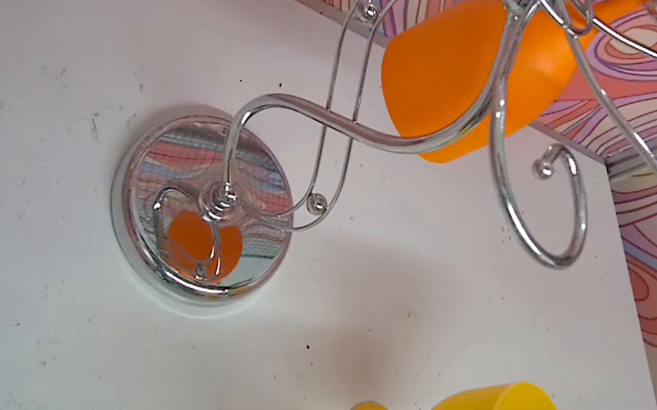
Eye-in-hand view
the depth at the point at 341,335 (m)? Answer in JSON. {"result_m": 0.499}
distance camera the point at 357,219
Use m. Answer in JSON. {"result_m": 0.549}
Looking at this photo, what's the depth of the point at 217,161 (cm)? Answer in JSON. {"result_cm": 45.6}
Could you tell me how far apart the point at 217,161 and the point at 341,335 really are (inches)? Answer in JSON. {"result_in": 7.2}
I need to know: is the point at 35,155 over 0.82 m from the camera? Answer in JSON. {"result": false}
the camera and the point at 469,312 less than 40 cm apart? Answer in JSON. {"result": false}
